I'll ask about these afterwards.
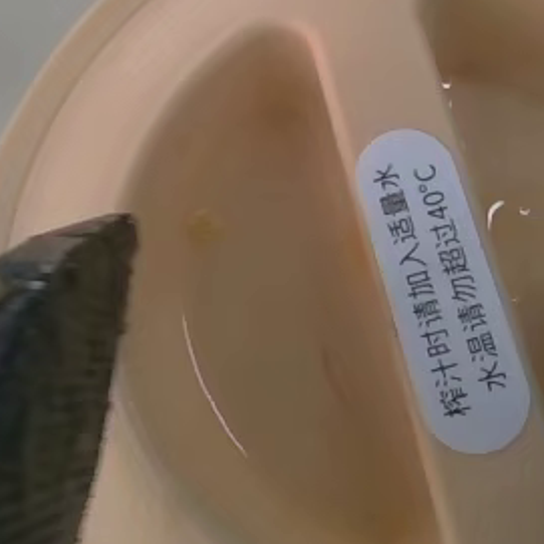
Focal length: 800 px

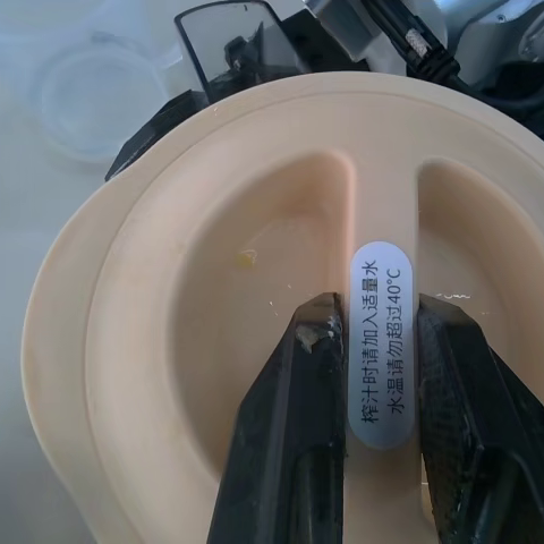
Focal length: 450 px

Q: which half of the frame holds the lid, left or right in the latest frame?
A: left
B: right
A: A: left
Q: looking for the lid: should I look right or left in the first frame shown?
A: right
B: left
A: A: right
